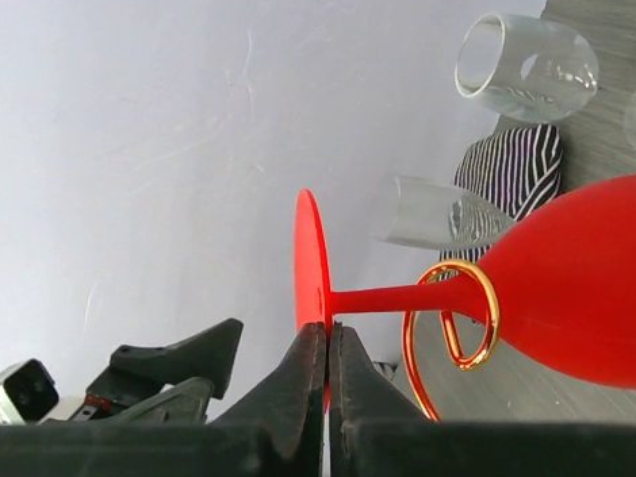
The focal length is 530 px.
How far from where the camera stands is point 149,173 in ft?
2.113

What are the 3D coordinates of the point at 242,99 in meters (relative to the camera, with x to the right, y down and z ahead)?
(-0.086, -0.160, 0.627)

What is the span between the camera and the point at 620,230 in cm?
16.5

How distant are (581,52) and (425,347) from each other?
451 mm

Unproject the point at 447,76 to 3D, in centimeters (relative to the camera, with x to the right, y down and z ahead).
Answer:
(16.1, -20.1, 66.6)

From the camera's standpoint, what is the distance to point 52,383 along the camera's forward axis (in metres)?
0.410

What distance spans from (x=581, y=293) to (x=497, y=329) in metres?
0.028

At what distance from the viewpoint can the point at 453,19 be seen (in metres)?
0.637

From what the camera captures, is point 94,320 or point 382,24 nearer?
point 382,24

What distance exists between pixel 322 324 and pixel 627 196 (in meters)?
0.115

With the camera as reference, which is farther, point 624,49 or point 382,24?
point 382,24

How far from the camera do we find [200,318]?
75.1 centimetres

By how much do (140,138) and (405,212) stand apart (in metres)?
0.368

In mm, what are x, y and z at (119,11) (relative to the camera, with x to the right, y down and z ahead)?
(-202, -232, 561)

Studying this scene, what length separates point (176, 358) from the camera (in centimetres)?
43.4

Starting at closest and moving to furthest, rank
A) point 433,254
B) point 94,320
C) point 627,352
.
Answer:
point 627,352
point 94,320
point 433,254

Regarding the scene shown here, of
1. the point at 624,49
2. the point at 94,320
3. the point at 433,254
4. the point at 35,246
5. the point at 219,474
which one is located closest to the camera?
the point at 219,474

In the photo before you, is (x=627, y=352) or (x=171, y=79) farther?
(x=171, y=79)

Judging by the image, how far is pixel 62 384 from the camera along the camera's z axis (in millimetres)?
750

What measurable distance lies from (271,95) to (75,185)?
0.252m

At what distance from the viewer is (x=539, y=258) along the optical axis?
0.559 ft

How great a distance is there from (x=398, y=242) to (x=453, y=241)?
0.154 ft

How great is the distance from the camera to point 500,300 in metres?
0.169
